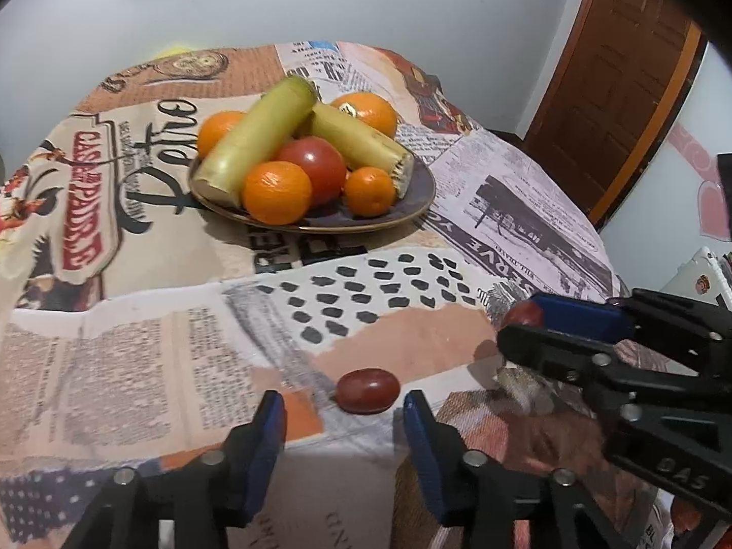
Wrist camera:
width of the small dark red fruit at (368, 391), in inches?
My estimate is 1.1 inches.
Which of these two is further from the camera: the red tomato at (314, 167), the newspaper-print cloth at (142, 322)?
Probably the red tomato.
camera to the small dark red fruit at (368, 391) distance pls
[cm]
Roughly 13.0 centimeters.
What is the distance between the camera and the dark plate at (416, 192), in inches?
Around 8.8 inches.
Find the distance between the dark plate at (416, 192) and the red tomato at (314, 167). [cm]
Roughly 8.9 centimeters in a straight line.
